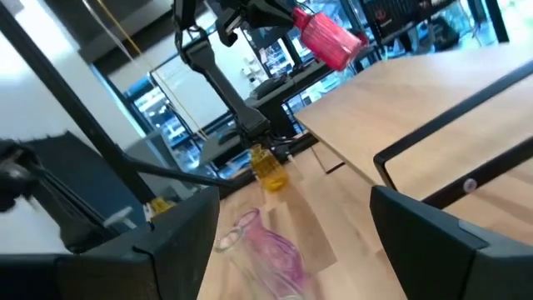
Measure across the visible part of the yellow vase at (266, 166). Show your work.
Physical size ≈ 6.2 cm
Edge pixels: (255, 174), (277, 160)
Apparent size = √((277 − 255)² + (174 − 160)²) = 26 px
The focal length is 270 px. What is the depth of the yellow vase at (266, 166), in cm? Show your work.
Distance = focal length × physical size / apparent size = 270 × 6.2 / 26 = 64.4 cm
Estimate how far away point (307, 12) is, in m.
0.438
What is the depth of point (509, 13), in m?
2.855
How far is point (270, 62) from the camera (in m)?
3.282
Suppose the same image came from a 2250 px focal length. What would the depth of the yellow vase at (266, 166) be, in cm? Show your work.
Distance = focal length × physical size / apparent size = 2250 × 6.2 / 26 = 536.5 cm
